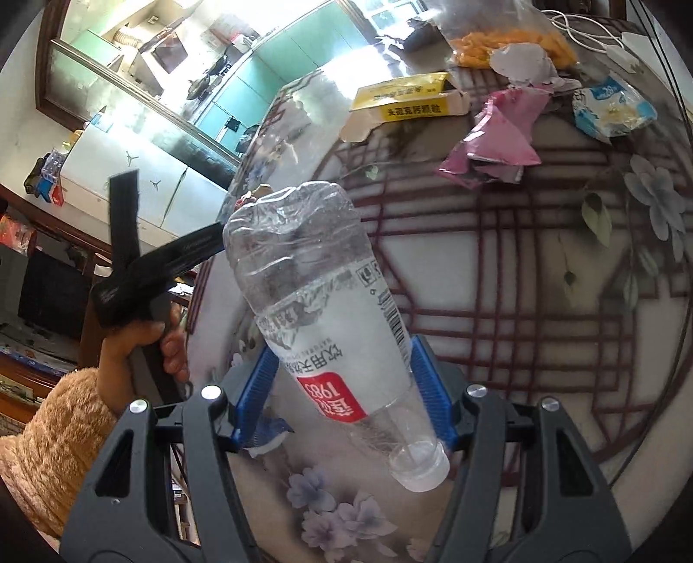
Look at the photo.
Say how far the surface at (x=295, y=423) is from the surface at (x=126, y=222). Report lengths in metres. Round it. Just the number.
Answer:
0.22
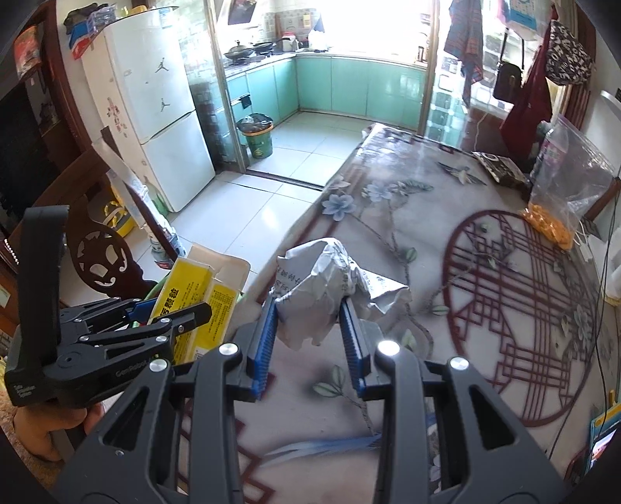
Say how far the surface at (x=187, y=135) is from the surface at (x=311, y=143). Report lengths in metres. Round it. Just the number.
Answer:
1.11
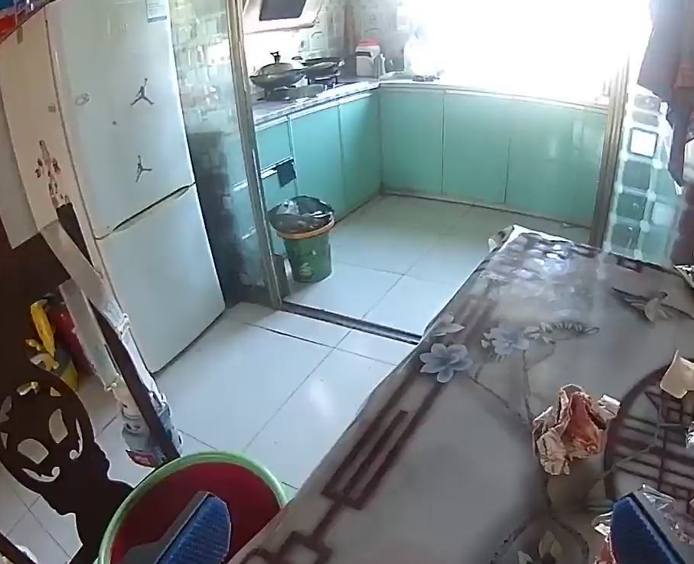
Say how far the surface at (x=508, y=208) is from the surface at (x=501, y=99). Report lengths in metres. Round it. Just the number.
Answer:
0.69
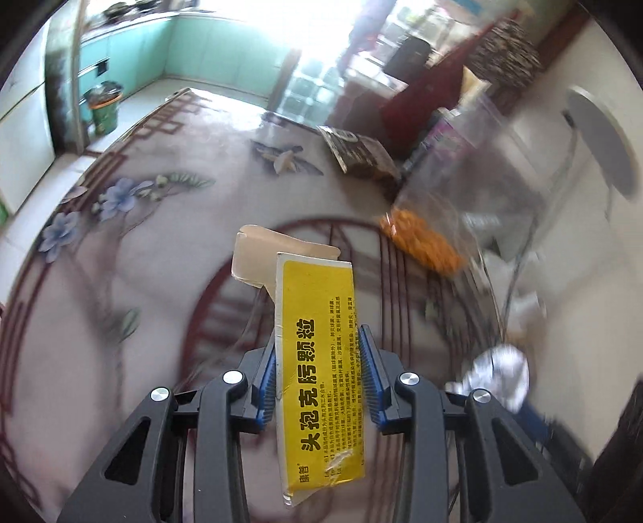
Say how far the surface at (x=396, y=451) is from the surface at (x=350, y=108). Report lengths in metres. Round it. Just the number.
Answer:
1.00
